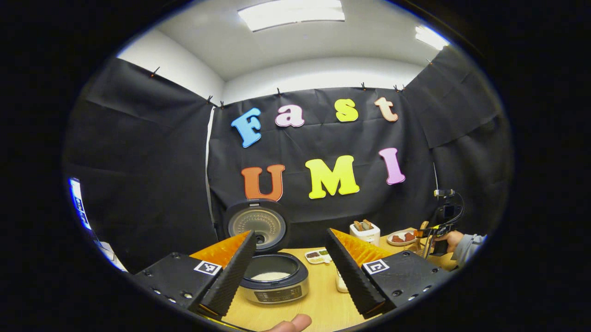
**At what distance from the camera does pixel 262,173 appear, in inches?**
About 37.1 inches.

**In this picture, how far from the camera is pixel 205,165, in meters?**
It's 0.937 meters away.

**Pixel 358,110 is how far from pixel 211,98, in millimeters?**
About 1329 millimeters.

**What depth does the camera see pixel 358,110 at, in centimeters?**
Roughly 99.7 centimeters.

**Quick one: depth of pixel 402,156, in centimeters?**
About 81.7 centimeters from the camera.

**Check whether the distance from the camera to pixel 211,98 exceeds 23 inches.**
Yes

